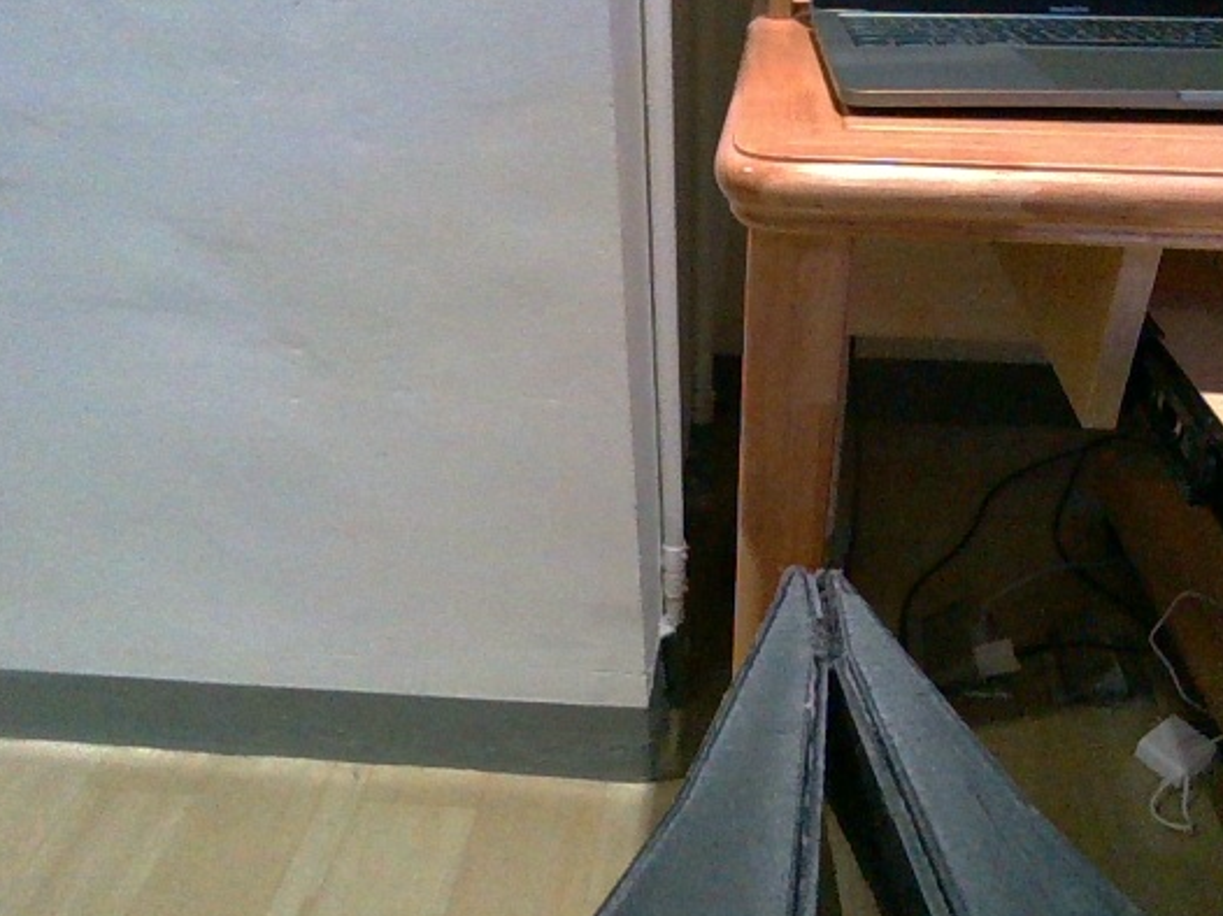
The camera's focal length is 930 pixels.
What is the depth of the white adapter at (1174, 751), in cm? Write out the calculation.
Physical size ≈ 6.1 cm
Edge pixels: (1156, 772), (1194, 731)
Size in pixels = √((1194 - 1156)² + (772 - 731)²) = 56 px
Depth = focal length · physical size / size in pixels = 930 · 6.1 / 56 = 101.3 cm
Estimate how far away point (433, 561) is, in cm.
81.1
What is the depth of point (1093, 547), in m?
1.283
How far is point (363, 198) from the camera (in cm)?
63.8
